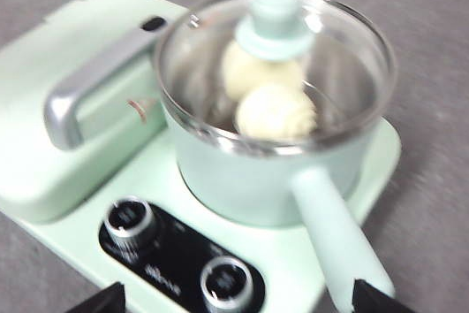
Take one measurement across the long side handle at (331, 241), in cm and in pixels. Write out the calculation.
Actual size ≈ 2.7 cm
Edges: (315, 250), (359, 228)
Apparent size = sqrt((359 - 315)^2 + (250 - 228)^2) = 49 px
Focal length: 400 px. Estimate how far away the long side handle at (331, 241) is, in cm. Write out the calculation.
Depth = focal length * actual size / apparent size = 400 * 2.7 / 49 = 22.0 cm
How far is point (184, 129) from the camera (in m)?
0.247
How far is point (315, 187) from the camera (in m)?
0.238
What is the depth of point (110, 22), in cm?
39.2
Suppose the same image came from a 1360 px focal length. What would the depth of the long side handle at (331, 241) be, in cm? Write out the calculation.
Depth = focal length * actual size / apparent size = 1360 * 2.7 / 49 = 74.9 cm
